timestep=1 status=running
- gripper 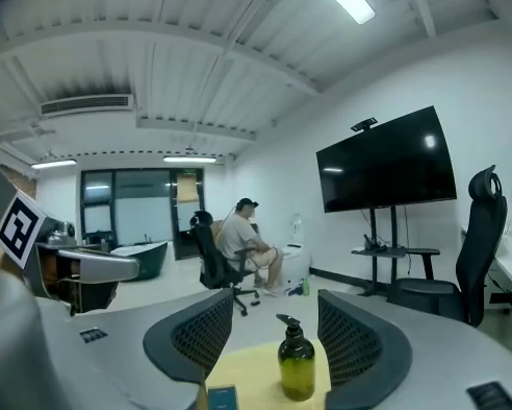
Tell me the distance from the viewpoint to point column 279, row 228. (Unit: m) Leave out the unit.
3.69

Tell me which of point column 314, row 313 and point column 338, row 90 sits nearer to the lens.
point column 314, row 313

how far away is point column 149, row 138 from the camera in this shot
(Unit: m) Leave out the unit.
3.67

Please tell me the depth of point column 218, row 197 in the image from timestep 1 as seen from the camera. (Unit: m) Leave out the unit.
5.62

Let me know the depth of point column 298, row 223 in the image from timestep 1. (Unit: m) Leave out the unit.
3.12

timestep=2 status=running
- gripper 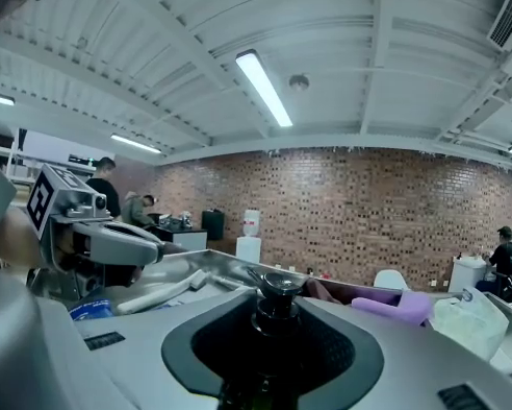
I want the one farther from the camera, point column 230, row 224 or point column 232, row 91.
point column 230, row 224

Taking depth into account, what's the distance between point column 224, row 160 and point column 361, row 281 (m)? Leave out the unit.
4.43

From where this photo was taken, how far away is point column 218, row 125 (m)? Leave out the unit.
3.93

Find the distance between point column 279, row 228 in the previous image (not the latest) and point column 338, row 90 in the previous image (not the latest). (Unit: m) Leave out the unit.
3.10

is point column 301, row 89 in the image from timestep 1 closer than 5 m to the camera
yep

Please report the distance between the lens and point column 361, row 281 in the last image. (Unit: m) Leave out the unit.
2.50

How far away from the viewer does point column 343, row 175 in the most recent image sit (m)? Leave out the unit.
2.91

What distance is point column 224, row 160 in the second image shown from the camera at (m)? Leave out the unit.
4.32

